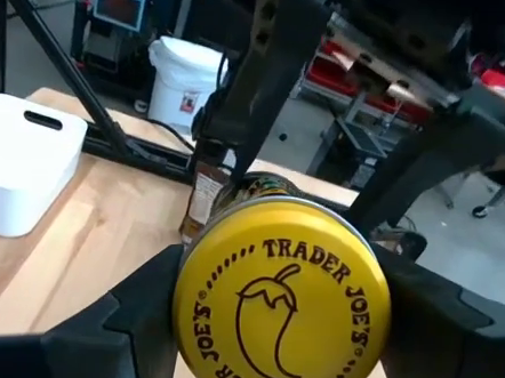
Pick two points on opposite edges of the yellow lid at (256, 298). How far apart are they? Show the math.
Physical size ≈ 4.6 cm
Edge pixels: (174, 299), (388, 297)
Size in the image = √((388 − 174)² + (299 − 297)²) = 214 px
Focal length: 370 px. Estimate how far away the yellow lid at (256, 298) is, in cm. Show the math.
Depth = focal length × physical size ÷ size in the image = 370 × 4.6 ÷ 214 = 8.0 cm
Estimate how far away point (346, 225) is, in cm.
8.0
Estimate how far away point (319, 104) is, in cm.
434.0
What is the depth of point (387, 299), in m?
0.079
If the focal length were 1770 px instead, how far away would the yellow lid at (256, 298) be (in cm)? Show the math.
Depth = focal length × physical size ÷ size in the image = 1770 × 4.6 ÷ 214 = 38.0 cm
